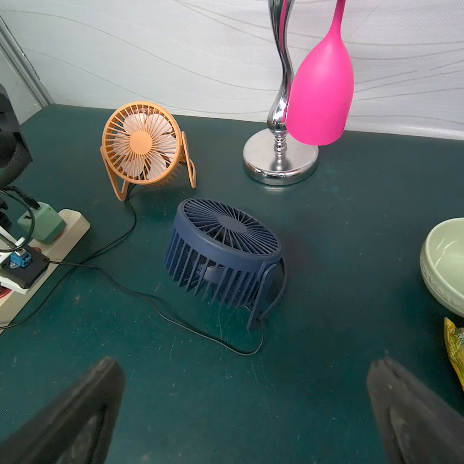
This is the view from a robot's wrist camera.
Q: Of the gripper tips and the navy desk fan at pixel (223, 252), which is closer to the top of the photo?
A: The navy desk fan at pixel (223, 252)
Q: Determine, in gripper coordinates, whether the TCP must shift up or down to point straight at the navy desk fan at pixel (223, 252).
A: down
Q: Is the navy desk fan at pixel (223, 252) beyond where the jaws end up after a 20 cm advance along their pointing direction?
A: No
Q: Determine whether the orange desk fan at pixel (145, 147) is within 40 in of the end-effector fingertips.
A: Yes
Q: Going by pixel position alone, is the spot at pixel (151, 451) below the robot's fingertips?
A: Yes
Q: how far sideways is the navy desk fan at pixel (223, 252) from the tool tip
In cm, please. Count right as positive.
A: -1.9
